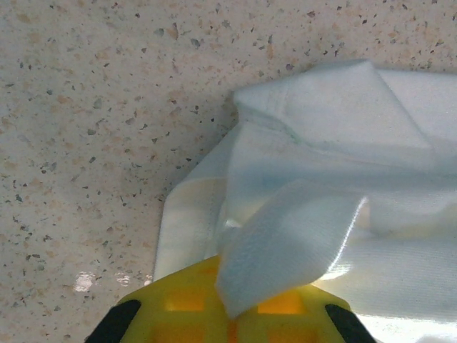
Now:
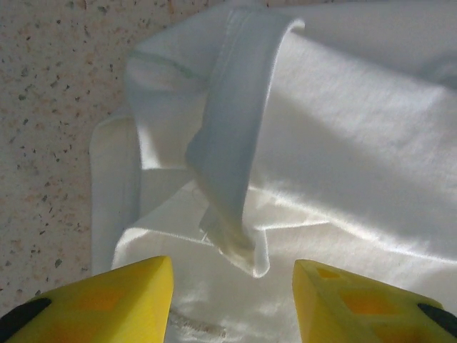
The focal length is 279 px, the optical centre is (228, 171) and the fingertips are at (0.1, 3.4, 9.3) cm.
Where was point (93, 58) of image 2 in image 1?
[178, 96]
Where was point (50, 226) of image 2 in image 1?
[108, 272]
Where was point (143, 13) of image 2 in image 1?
[239, 53]
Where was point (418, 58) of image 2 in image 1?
out of view
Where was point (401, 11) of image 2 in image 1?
out of view
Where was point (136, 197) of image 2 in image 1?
[205, 248]
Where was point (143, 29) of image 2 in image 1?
[238, 71]
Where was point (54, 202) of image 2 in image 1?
[116, 248]
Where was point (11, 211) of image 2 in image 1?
[66, 254]
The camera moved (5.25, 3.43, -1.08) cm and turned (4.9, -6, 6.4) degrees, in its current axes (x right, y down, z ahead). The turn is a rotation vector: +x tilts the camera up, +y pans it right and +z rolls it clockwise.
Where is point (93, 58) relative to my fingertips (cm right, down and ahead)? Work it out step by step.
Match in image 1: (178, 96)
Lens distortion: small
Without the rotation = (178, 96) rotated by (-4.9, 6, -6.4) degrees = (202, 126)
Disparity in x = 202 - 93 = 109 px
Pixels from centre = 202 - 228 = -26 px
Depth = (focal length · move right - pixels from centre · move ahead) / disparity = (279 · 5.25 - (-26) · (-1.08)) / 109 = (1464.75 - 28.08) / 109 = 1436.67 / 109 = 13.2 cm
Right of the camera = (x - centre x) · depth / focal length = (93 - 228) · 13.2 / 279 = -6.4 cm
Down from the camera = (y - centre y) · depth / focal length = (58 - 171) · 13.2 / 279 = -5.3 cm
From the fingertips = (right, down, depth) - fingertips = (-6.4, -5.3, 13.2) - (0.1, 3.4, 9.3) = (-6.5, -8.7, 3.9) cm
If I closed now, would that point be between the fingertips? no
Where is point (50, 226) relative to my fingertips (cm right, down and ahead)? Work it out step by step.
Match in image 1: (108, 272)
Lens distortion: small
Without the rotation = (108, 272) rotated by (-4.9, 6, -6.4) degrees = (151, 307)
Disparity in x = 151 - 50 = 101 px
Pixels from centre = 151 - 228 = -77 px
Depth = (focal length · move right - pixels from centre · move ahead) / disparity = (279 · 5.25 - (-77) · (-1.08)) / 101 = (1464.75 - 83.16) / 101 = 1381.59 / 101 = 13.7 cm
Right of the camera ≈ -8.9 cm
Down from the camera ≈ 2.8 cm
From the fingertips = (right, down, depth) - fingertips = (-8.9, 2.8, 13.7) - (0.1, 3.4, 9.3) = (-9.0, -0.6, 4.4) cm
If I closed now, would that point be between the fingertips? no
